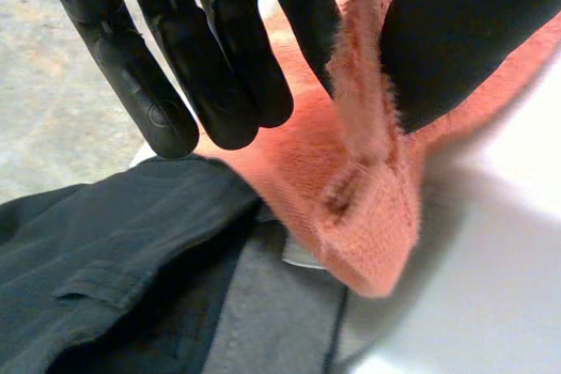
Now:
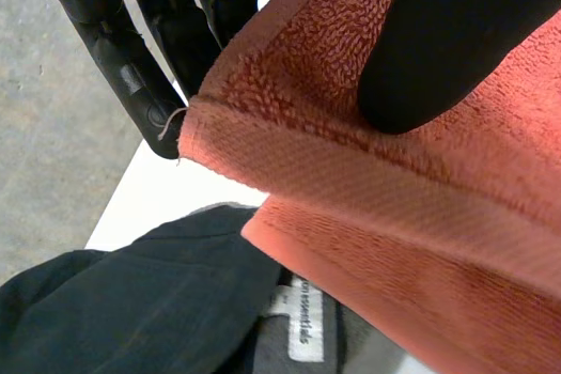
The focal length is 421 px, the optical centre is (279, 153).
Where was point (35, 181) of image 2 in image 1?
[60, 131]
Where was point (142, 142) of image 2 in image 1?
hidden
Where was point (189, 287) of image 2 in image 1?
[181, 192]
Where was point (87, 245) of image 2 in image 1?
hidden
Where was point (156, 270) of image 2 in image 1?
[151, 183]
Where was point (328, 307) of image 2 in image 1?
hidden
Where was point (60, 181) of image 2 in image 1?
[85, 135]
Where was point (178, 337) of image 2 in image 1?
[156, 231]
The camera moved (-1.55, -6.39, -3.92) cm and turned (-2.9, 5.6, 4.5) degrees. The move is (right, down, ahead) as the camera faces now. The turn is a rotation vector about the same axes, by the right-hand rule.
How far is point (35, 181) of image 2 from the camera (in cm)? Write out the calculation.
In image 1: (60, 131)
Lens distortion: small
Corrected for the turn = (60, 131) rotated by (2.9, -5.6, -4.5) degrees = (2, 128)
Disparity in y = 128 − 181 = -53 px
Pixels from centre = 128 − 153 = -25 px
Depth = (focal length × move down − pixels from centre × move ahead) ÷ disparity = (421 × (-6.39) − (-25) × (-3.92)) ÷ (-53) = (-2690.19 − 98) ÷ (-53) = -2788.19 ÷ (-53) = 52.6 cm
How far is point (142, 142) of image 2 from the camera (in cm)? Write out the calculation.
In image 1: hidden, so can't triangulate
Depth ≈ 59.1 cm
